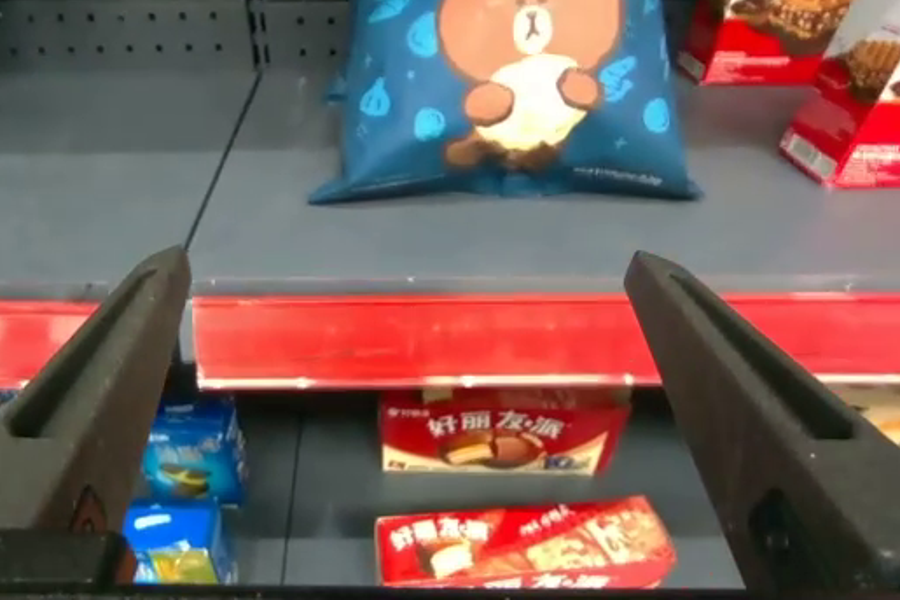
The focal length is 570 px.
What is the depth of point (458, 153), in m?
0.293
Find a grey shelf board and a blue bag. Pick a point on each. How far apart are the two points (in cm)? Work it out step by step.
Grey shelf board: pixel (780, 235), depth ≈ 28.4 cm
Blue bag: pixel (511, 95), depth ≈ 27.8 cm
Difference across the image ≈ 15.3 cm
Depth difference = 28.4 − 27.8 = 0.6 cm
Distance = √(difference across the image² + depth difference²) = √(15.3² + 0.6²) = 15.3 cm
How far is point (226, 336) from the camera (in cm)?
25.7
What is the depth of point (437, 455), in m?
0.637
